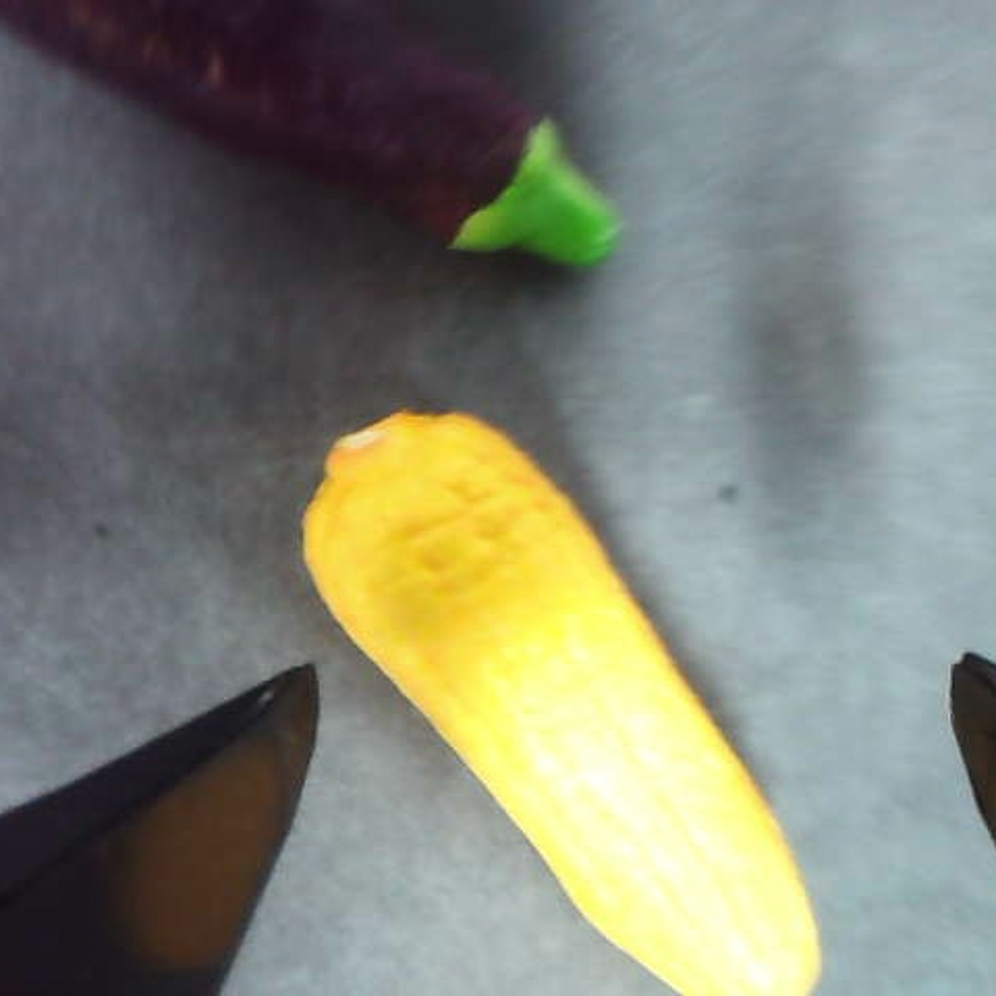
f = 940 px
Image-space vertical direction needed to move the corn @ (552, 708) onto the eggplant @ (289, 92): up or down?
up
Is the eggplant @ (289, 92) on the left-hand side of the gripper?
yes
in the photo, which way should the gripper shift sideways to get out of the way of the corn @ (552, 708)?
right
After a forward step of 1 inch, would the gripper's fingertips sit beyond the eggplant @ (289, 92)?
no
